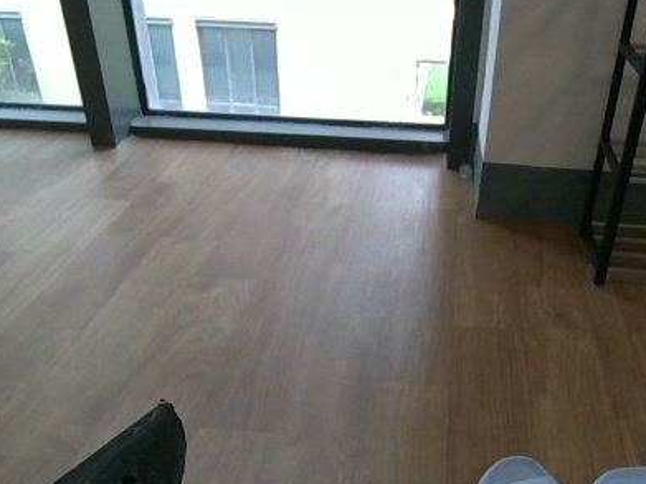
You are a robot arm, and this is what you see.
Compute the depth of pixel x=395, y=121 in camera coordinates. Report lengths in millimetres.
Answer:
Roughly 1692 millimetres
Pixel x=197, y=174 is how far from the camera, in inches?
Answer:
Roughly 59.2 inches
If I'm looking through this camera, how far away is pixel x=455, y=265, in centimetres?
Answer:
Roughly 112.6 centimetres
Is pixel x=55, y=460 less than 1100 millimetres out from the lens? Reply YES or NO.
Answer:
YES
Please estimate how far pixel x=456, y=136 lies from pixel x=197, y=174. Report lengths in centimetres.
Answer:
Roughly 57.7 centimetres
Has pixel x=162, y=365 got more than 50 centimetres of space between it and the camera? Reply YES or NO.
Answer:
YES
